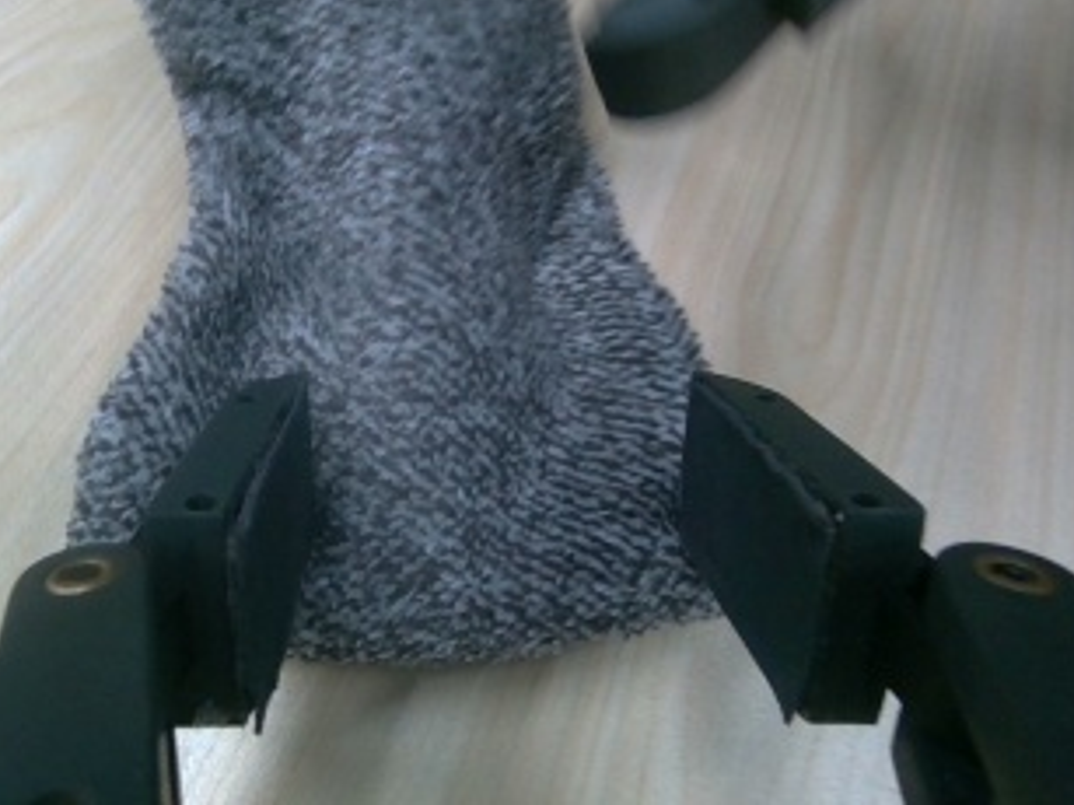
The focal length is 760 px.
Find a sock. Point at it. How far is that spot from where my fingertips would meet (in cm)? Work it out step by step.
Where the fingertips would meet: at (491, 435), depth ≈ 11.4 cm
Sock: at (421, 281), depth ≈ 10.4 cm
Ahead = object depth - fingertip depth = 10.4 - 11.4 = -1.0 cm
Right of the fingertips ≈ -1.0 cm
Down from the fingertips ≈ -2.2 cm
Distance = sqrt(ahead^2 + right^2 + down^2) = sqrt((-1.0)^2 + (-1.0)^2 + (-2.2)^2) = 2.6 cm
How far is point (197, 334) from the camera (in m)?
0.103
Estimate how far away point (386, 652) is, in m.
0.097
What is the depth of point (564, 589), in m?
0.097
